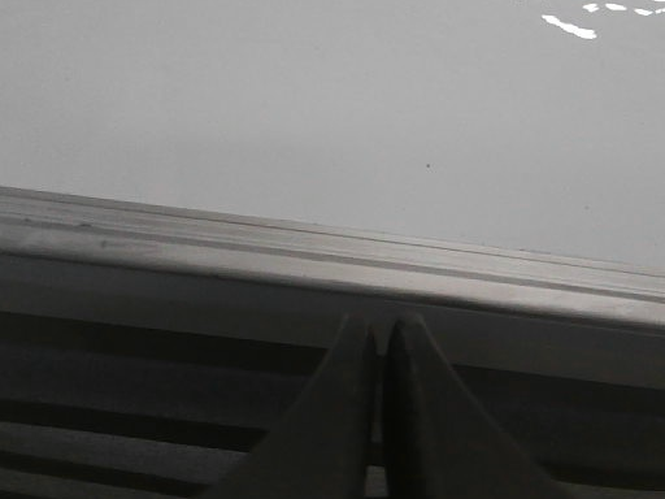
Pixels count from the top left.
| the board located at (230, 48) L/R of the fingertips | Left |
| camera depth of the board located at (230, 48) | 0.209 meters |
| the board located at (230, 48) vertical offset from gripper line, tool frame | 0.038 meters up |
